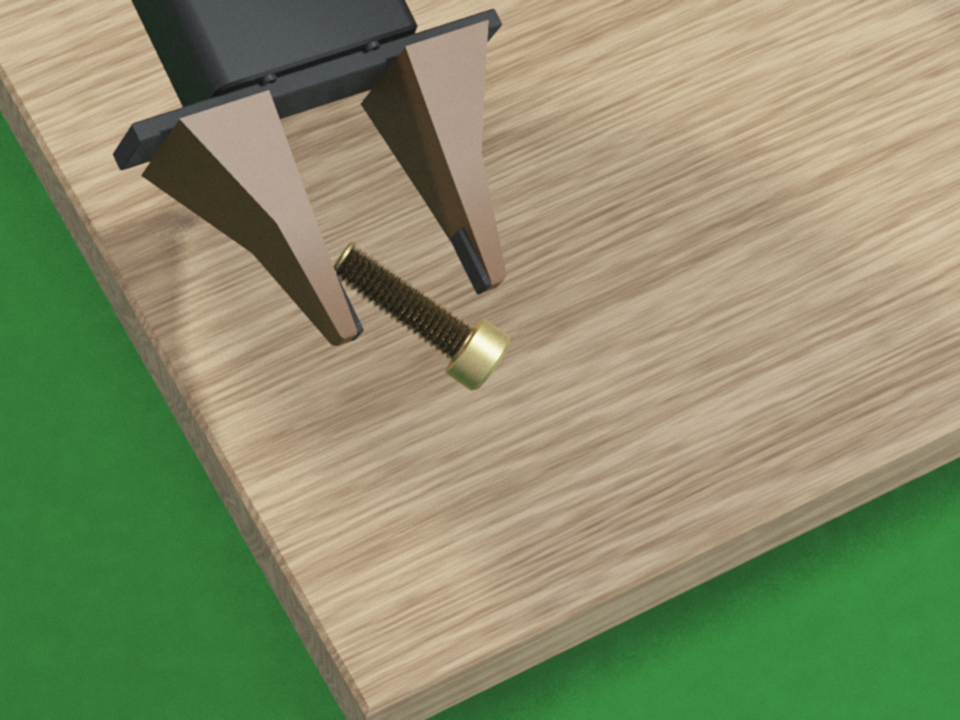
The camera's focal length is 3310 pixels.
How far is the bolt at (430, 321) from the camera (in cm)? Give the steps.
Actual span ≈ 5.3 cm
Endpoints: (339, 257), (495, 367)
Span in pixels = √((495 − 339)² + (367 − 257)²) = 191 px
Depth = focal length × actual span / span in pixels = 3310 × 5.3 / 191 = 91.8 cm
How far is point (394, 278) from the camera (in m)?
0.915
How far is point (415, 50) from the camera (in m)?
0.927
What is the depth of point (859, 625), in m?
1.931
